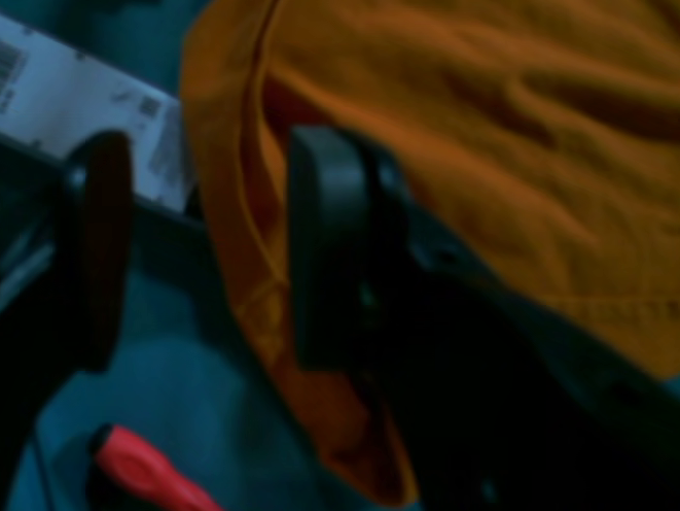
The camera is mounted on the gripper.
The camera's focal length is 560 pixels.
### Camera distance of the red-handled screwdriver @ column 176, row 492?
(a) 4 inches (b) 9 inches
(b)

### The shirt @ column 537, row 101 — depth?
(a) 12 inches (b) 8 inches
(a)

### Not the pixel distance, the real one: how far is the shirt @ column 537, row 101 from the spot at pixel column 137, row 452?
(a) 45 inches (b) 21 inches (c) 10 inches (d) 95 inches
(c)

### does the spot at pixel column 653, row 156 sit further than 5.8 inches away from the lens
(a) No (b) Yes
(b)

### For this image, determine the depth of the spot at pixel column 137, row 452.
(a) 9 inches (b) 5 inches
(a)

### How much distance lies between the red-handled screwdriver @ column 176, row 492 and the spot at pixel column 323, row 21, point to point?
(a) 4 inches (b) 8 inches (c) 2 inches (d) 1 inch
(b)

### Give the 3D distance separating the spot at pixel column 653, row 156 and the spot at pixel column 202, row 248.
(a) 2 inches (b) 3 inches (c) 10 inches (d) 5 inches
(c)

